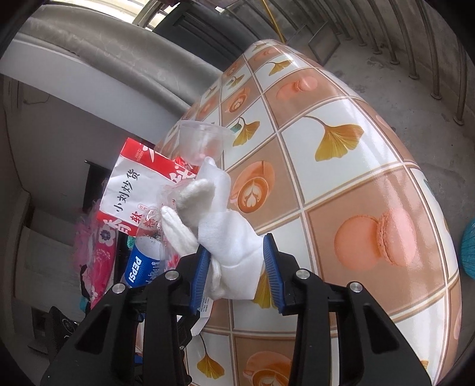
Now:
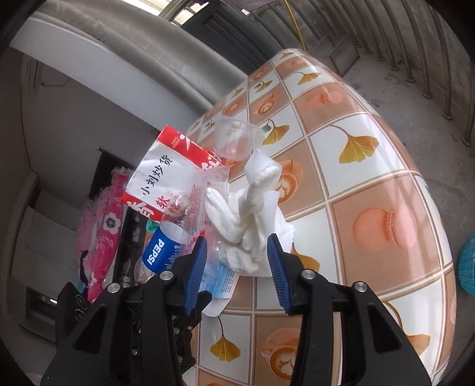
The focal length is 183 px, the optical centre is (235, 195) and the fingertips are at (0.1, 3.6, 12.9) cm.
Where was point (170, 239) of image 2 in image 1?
[147, 257]
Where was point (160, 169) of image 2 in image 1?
[129, 184]
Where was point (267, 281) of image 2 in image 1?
[242, 304]
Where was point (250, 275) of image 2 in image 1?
[223, 298]
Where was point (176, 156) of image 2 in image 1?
[143, 169]
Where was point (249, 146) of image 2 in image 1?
[220, 148]
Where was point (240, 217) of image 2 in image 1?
[196, 238]
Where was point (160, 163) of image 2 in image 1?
[127, 178]
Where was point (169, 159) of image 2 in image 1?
[136, 173]
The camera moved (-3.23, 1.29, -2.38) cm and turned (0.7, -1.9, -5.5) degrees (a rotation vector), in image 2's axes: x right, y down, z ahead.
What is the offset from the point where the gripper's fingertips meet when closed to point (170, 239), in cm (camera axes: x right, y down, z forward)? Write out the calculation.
Match in image 1: (147, 257)
Lens distortion: too large to triangulate
Estimated depth ~ 26.7 cm
Right of the camera ~ -10.1 cm
Down from the camera ~ 6.8 cm
Offset = (right, down, depth) - fingertips = (-10.1, 6.8, 26.7) - (0.1, 3.6, 12.9) = (-10.2, 3.2, 13.8) cm
Is that point where the fingertips would close? no
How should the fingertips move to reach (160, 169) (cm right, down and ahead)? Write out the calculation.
Match in image 1: (129, 184)
Lens distortion: too large to triangulate
Estimated depth ~ 27.6 cm
Right of the camera ~ -12.1 cm
Down from the camera ~ -4.3 cm
Offset = (right, down, depth) - fingertips = (-12.1, -4.3, 27.6) - (0.1, 3.6, 12.9) = (-12.2, -7.9, 14.7) cm
Is that point where the fingertips would close? no
